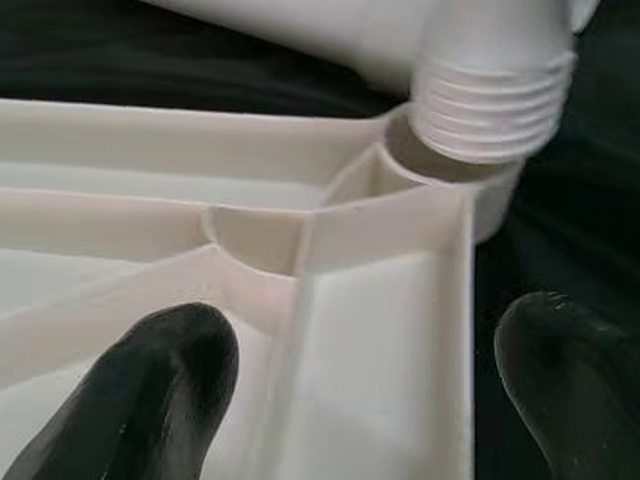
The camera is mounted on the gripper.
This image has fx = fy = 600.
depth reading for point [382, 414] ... 0.149 meters
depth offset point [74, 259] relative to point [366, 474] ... 0.062 meters
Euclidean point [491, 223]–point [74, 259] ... 0.139 meters
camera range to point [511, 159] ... 0.192 meters
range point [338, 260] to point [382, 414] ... 0.056 meters
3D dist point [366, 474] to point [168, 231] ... 0.099 meters
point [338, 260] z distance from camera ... 0.189 meters
